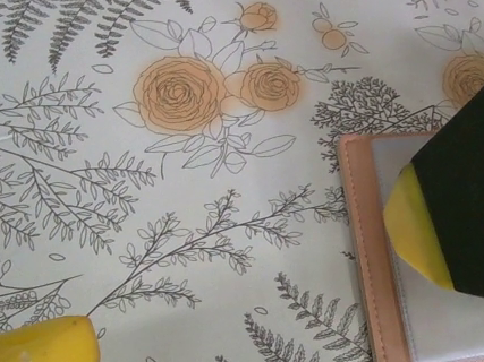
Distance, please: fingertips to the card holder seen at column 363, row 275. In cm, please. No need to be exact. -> Roughly 9 cm
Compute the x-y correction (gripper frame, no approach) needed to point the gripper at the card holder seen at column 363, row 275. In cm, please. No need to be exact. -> Right 2 cm and down 5 cm
